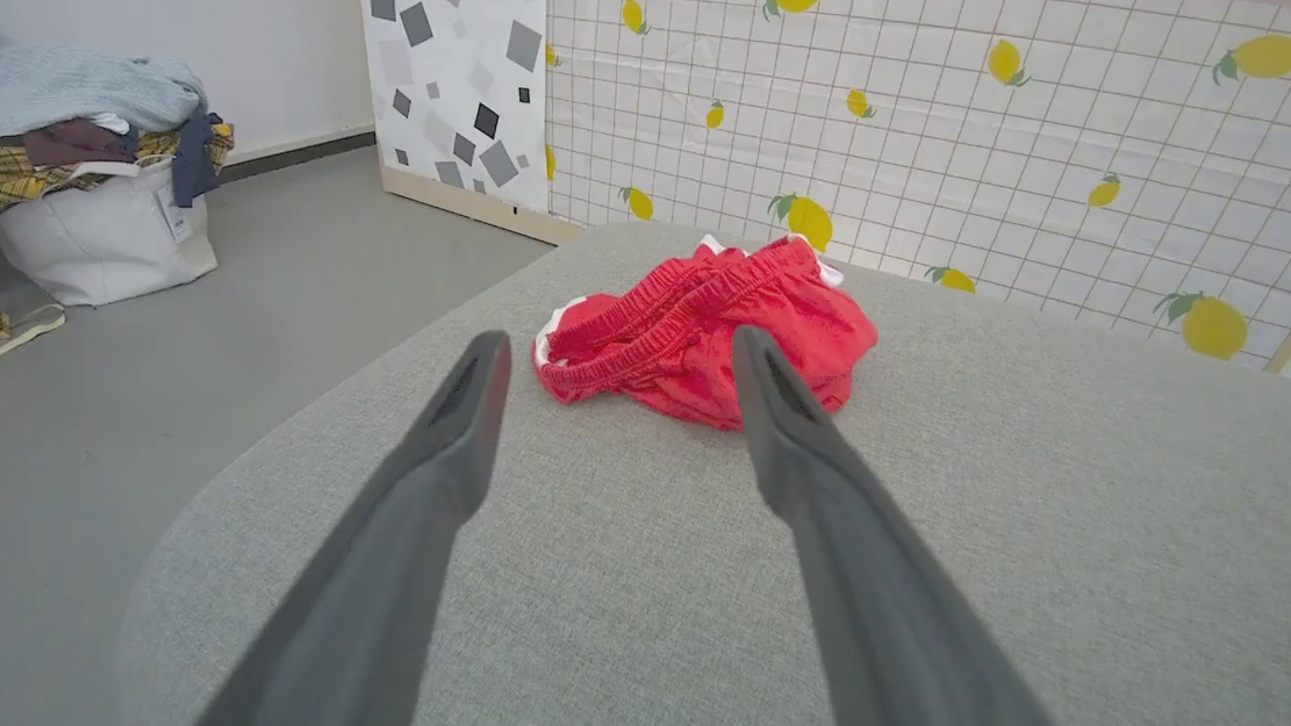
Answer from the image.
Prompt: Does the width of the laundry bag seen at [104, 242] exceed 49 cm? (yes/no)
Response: no

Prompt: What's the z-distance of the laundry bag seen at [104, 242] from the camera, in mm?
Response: 1029 mm

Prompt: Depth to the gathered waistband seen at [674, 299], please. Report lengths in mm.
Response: 316 mm

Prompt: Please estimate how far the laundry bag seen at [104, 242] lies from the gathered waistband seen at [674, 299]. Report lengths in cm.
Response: 119.4 cm

